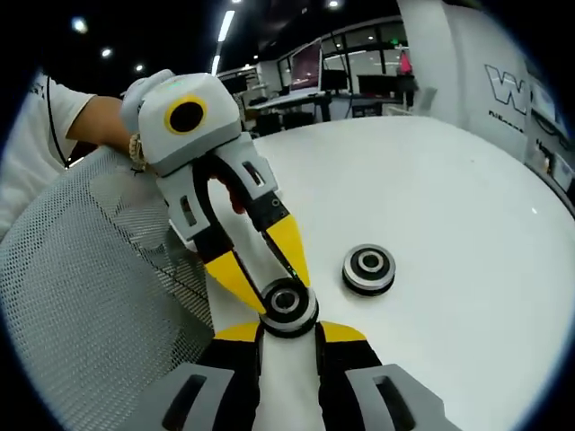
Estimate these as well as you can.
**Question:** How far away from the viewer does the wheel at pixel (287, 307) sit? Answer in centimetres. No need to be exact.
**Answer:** 12 centimetres

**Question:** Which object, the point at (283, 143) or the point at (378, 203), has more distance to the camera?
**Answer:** the point at (283, 143)

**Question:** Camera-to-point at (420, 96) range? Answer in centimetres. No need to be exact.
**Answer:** 122 centimetres

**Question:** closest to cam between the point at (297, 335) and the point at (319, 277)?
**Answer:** the point at (297, 335)

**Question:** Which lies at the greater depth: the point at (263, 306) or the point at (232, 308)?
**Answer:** the point at (232, 308)

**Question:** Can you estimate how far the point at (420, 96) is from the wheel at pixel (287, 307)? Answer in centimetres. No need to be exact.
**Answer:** 221 centimetres

